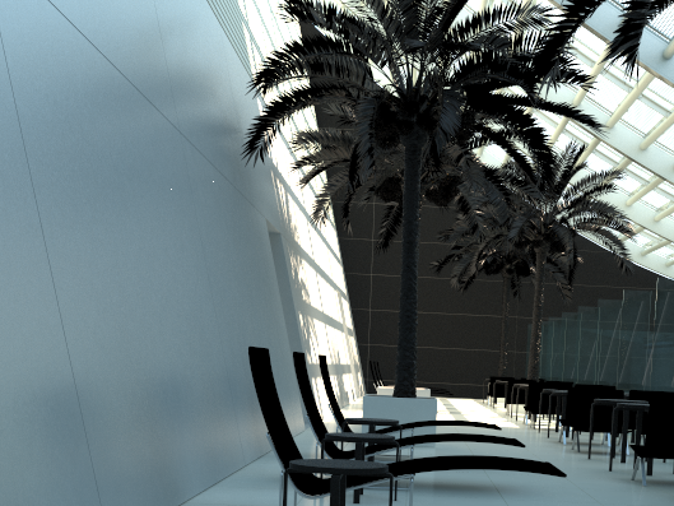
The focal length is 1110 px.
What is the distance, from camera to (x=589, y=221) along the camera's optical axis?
2780 cm

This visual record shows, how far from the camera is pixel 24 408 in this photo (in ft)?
17.5

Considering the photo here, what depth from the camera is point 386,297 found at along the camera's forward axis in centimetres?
4018

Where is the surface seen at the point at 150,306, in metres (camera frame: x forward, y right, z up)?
(8.45, -1.36, -0.41)

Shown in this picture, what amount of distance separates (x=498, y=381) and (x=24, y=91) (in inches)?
989

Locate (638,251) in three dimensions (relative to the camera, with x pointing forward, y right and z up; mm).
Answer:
(39221, 10588, 115)

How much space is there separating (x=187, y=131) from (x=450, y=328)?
1133 inches

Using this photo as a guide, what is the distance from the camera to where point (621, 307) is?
23.1 m

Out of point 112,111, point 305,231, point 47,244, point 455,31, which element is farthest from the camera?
point 305,231

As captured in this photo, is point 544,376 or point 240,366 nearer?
point 240,366

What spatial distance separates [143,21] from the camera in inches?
422

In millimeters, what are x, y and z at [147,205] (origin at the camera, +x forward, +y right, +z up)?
(9119, -1466, 335)

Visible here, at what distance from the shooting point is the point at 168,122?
10.9 m

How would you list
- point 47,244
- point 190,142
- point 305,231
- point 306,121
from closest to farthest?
point 47,244 < point 190,142 < point 305,231 < point 306,121

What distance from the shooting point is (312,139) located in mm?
21013

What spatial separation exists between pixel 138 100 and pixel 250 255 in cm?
534

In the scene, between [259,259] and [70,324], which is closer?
[70,324]

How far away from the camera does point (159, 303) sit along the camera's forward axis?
8.78m

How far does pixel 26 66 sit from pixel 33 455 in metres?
2.42

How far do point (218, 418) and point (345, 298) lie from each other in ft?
91.2

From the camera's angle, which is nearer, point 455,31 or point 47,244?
point 47,244

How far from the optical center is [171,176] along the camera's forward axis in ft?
34.3

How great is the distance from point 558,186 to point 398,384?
1393 cm
